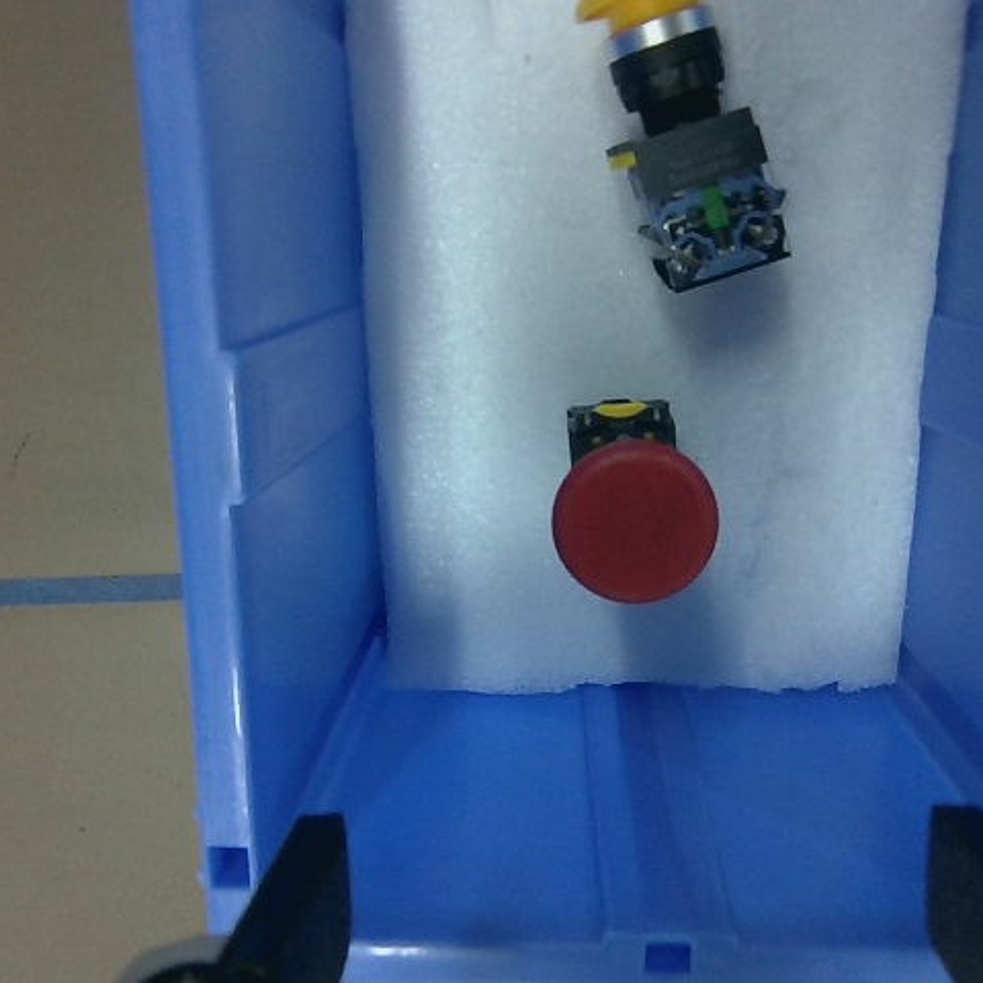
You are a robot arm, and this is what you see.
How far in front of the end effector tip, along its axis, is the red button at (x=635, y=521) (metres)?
Around 0.060m forward.

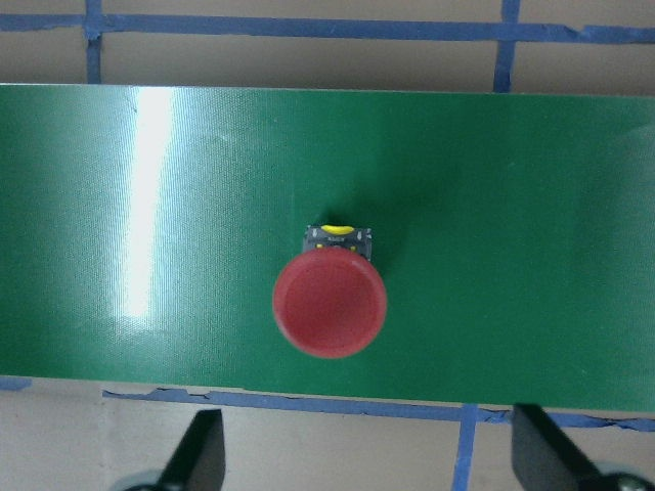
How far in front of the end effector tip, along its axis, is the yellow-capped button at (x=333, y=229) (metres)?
Around 0.067m forward.

